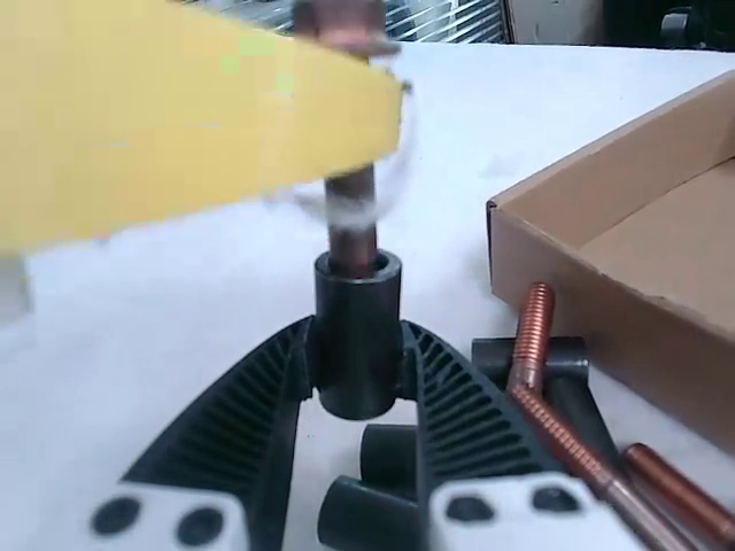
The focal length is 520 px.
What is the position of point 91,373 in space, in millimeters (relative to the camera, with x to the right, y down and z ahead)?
(-125, 42, 225)

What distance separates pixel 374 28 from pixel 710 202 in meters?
0.207

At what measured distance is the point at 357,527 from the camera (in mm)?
132

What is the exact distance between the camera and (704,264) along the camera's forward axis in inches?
8.00

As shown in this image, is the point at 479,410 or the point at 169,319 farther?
the point at 169,319

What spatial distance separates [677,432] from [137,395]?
19.3 cm

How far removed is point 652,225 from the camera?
21.8 cm

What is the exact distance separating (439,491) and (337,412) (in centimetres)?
4.8

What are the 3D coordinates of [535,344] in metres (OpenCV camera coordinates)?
(0.045, 0.020, 0.151)

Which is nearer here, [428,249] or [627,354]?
[627,354]

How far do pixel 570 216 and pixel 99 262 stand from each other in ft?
0.863

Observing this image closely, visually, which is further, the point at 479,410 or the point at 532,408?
the point at 532,408

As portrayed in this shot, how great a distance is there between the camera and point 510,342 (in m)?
0.162

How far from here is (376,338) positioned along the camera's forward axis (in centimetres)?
11.2

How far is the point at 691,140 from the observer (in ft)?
0.718

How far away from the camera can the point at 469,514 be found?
0.071 meters

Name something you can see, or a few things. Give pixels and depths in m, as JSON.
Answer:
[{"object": "upright black sleeve", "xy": [358, 296], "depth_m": 0.108}]

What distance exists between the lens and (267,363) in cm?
10.4
